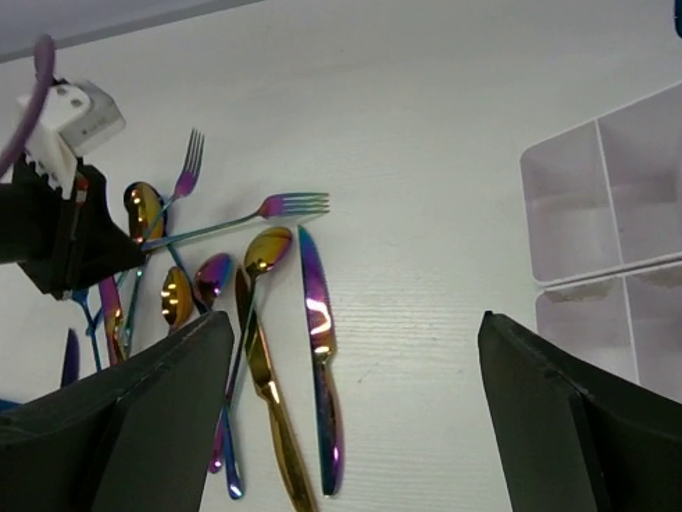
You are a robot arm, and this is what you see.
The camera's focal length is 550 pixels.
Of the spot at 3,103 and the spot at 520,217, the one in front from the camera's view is the spot at 520,217.
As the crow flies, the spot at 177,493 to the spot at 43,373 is 497 millimetres.
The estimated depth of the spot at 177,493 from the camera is 109 millimetres.
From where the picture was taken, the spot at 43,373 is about 530 millimetres away.
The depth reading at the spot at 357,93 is 503 millimetres.
